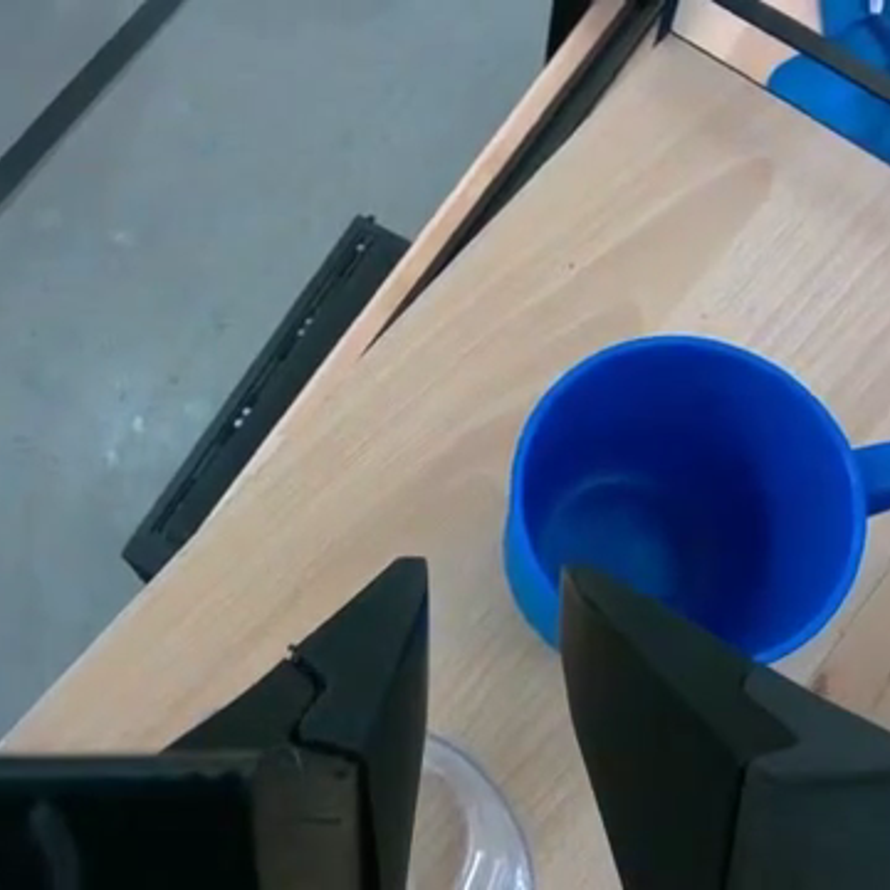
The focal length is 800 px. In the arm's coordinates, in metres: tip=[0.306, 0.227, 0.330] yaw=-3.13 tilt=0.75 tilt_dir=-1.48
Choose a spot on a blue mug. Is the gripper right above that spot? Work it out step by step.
Blue mug: pixel (693, 483)
Where the gripper would land: (492, 714)
Offset right in the picture ≈ 0.068 m
Offset up in the picture ≈ 0.067 m
Picture right, in the arm's axes = (cos(yaw), sin(yaw)) = (cos(-3.13), sin(-3.13)) = (-1.000, -0.012)
Picture up, in the arm's axes = (-sin(yaw), cos(yaw)) = (0.012, -1.000)
Move = offset right · picture right + offset up · picture up = 0.068 · (-1.000, -0.012) + 0.067 · (0.012, -1.000) = (-0.067, -0.068) m
New position = tip + move = (0.306, 0.227) + (-0.067, -0.068) = (0.239, 0.159) m
Length of the move = √((-0.067)² + (-0.068)²) = 0.095 m
Lined up (within 0.02 m)? 0.095 ≥ 0.02, so no
